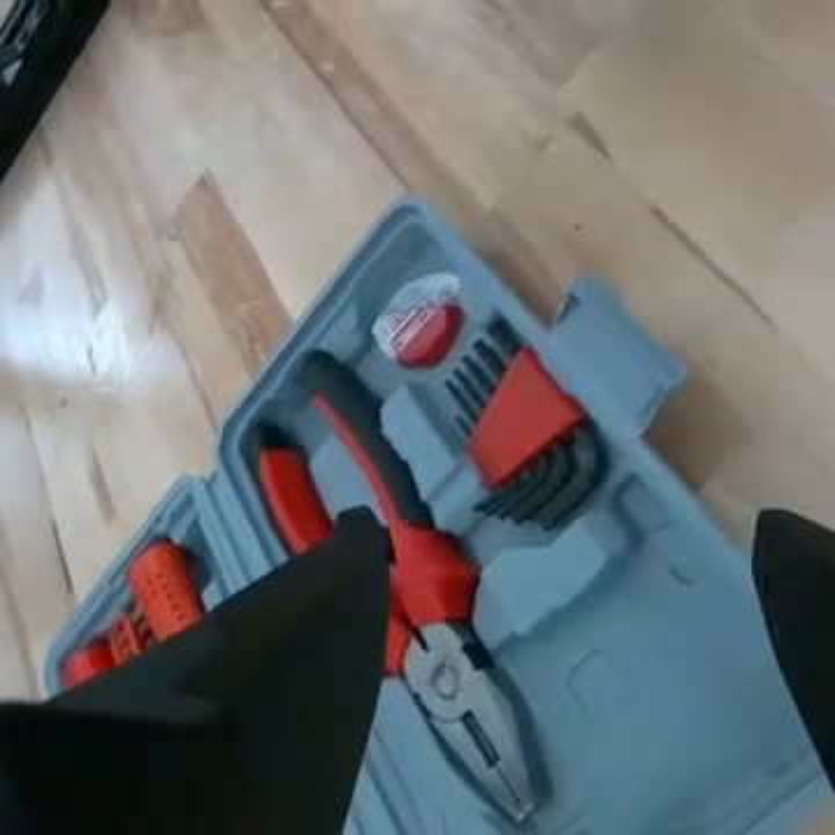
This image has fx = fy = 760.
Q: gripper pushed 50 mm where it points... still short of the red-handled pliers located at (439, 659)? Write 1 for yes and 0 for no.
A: 1
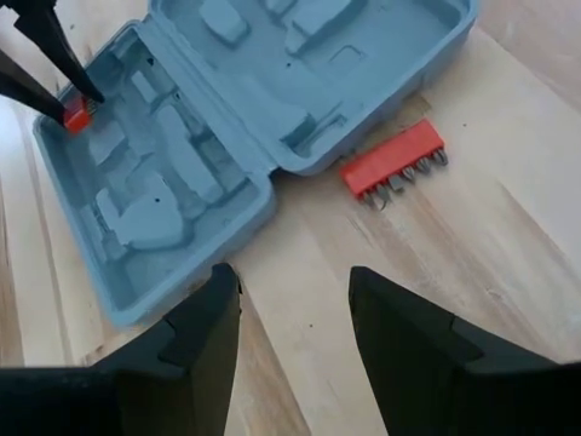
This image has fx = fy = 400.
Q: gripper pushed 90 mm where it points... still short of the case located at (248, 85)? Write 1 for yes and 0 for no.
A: 1
